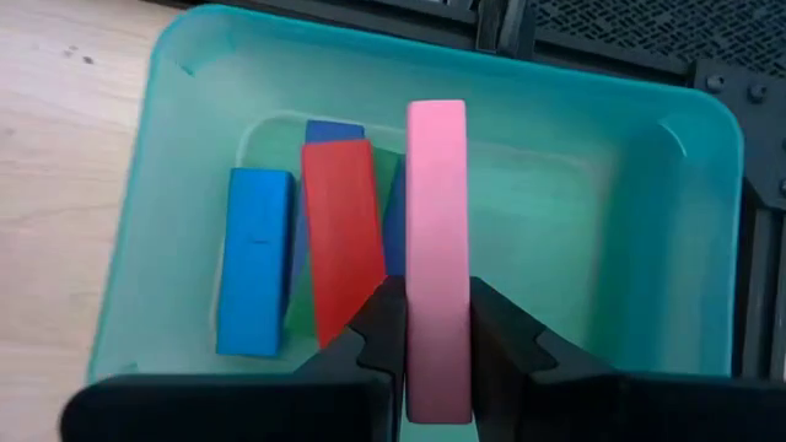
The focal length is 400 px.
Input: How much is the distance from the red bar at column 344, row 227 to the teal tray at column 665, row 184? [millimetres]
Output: 126 mm
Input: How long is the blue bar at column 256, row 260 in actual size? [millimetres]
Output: 75 mm
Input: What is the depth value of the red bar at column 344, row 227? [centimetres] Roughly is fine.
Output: 14 cm
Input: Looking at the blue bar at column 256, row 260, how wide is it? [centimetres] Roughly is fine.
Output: 3 cm
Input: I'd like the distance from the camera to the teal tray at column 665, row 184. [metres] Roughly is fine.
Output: 0.16 m
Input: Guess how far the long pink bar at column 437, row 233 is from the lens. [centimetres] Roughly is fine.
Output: 9 cm
